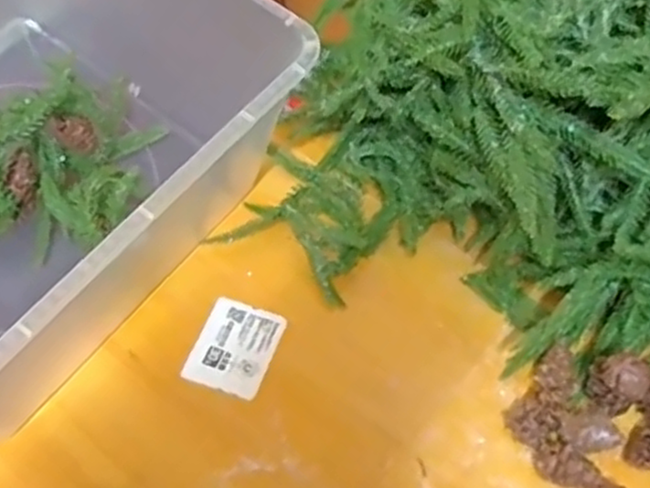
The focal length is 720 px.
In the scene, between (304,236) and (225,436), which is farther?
(304,236)

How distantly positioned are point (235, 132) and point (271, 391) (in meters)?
0.162

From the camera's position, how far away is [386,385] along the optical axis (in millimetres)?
437

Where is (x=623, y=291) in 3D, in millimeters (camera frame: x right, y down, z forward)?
(176, 28, 425)

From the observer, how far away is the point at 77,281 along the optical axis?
0.324m

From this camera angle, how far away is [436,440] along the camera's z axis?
0.417 m

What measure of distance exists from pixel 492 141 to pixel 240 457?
231 millimetres

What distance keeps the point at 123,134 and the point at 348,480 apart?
29.0 cm

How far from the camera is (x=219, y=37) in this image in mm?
561

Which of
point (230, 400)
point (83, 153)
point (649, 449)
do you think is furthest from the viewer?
point (83, 153)

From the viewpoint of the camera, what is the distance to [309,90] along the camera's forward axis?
531 mm

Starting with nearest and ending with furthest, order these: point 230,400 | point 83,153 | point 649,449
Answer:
point 649,449
point 230,400
point 83,153

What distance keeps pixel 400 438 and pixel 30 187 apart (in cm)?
28.8

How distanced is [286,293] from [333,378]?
68 mm

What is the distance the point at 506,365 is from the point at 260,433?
0.154 meters

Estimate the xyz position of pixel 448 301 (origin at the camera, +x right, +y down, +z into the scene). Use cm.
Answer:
(8.0, 3.7, 46.6)

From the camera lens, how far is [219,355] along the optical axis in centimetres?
45.1

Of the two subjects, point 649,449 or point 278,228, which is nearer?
point 649,449

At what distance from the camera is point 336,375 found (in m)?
0.441

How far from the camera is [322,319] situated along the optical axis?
0.463m

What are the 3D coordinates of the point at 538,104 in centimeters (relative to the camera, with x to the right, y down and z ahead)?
(11.8, -7.7, 39.9)

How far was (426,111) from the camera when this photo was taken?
45.5cm

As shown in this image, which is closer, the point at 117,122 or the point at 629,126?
the point at 629,126
